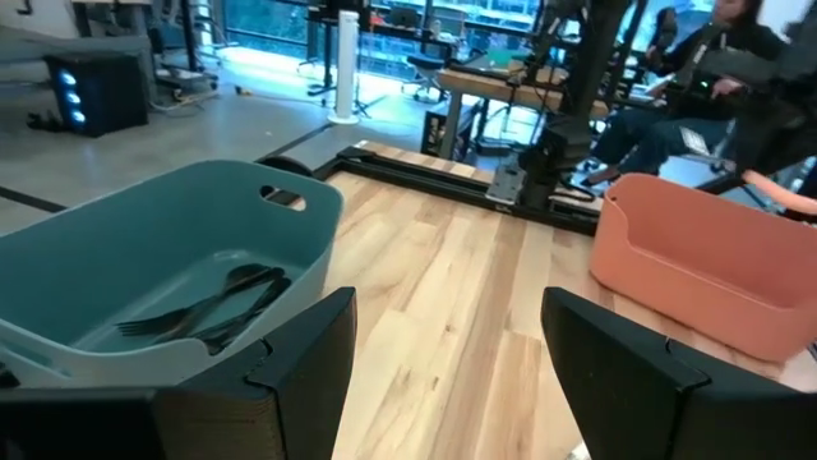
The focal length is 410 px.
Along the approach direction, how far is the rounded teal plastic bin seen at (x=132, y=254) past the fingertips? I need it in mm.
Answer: 266 mm
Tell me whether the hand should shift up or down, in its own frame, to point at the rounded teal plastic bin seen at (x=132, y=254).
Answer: Down
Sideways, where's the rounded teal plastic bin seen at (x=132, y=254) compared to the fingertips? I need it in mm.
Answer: Left: 281 mm
